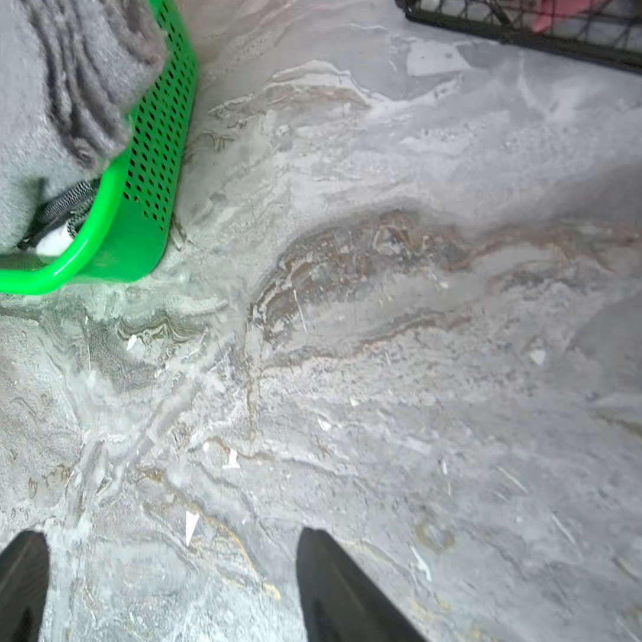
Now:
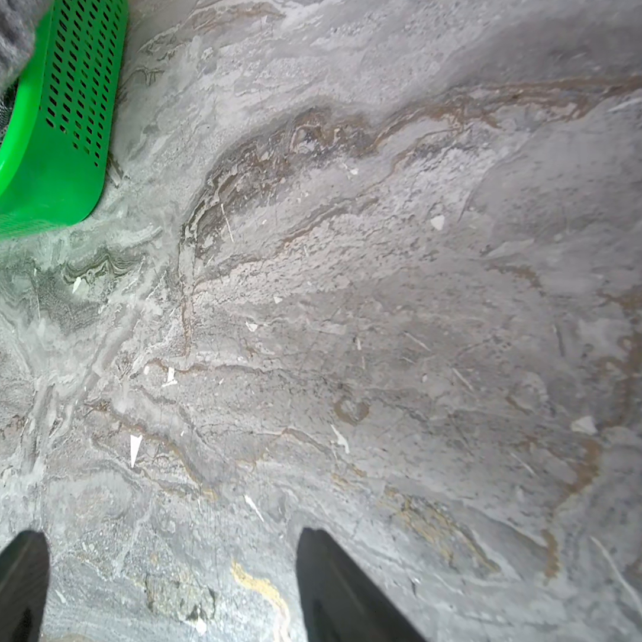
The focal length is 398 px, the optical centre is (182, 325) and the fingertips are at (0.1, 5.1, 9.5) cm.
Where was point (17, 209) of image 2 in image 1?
[83, 273]
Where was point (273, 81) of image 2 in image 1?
[355, 173]
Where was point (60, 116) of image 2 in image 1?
[135, 187]
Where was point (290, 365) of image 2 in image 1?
[367, 475]
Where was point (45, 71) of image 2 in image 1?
[128, 149]
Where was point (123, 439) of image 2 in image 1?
[178, 514]
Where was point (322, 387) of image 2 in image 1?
[401, 505]
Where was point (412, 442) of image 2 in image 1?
[503, 585]
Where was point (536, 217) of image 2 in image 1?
out of view
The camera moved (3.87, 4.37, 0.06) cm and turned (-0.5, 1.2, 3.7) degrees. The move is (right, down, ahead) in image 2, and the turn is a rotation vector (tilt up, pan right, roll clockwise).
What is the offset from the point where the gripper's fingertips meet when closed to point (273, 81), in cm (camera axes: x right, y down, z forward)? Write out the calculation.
Same point in image 1: (355, 173)
Lens distortion: small, but non-square pixels can throw off triangulation
Estimated depth ~ 24.2 cm
Right of the camera ~ 5.6 cm
Down from the camera ~ -13.9 cm
From the fingertips = (right, down, depth) - fingertips = (5.6, -13.9, 24.2) - (0.1, 5.1, 9.5) = (5.5, -19.0, 14.7) cm
Between the fingers? no
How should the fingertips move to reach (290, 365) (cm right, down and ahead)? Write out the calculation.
Same point in image 1: (367, 475)
Lens distortion: small, but non-square pixels can throw off triangulation
Estimated depth ~ 20.5 cm
Right of the camera ~ 5.6 cm
Down from the camera ~ 1.9 cm
From the fingertips = (right, down, depth) - fingertips = (5.6, 1.9, 20.5) - (0.1, 5.1, 9.5) = (5.5, -3.2, 11.0) cm
Between the fingers? no
